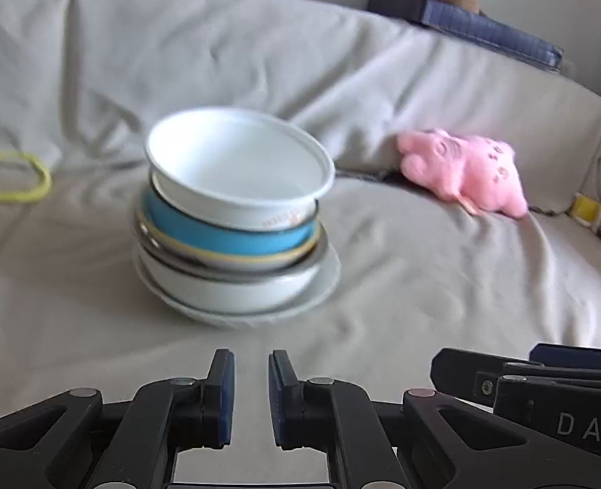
Measured from the camera, is point (261, 80) farther than point (181, 344)? Yes or no? -> yes
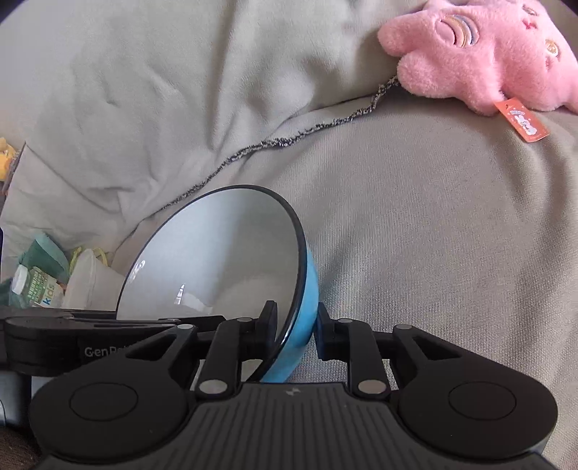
Measured from the camera, is point (96, 137) farther than point (329, 26)? Yes or no? -> yes
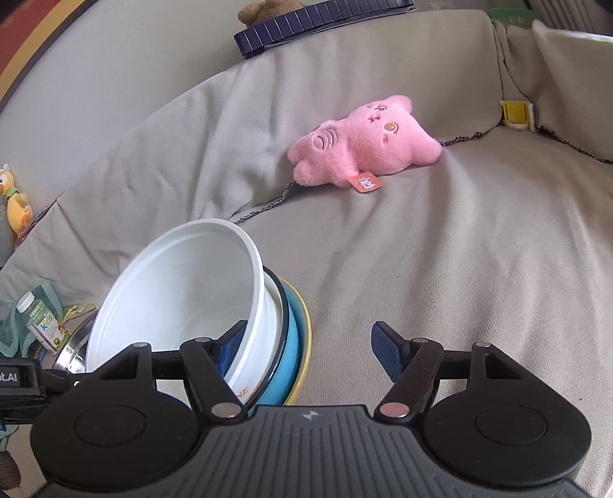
Measured from the camera, is point (89, 206) farther than point (343, 397)? Yes or no? -> yes
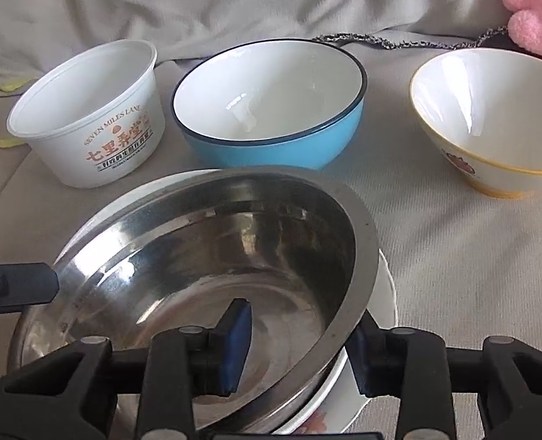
Measured from the camera, is point (48, 320) farther than point (125, 0)? Yes or no? -> no
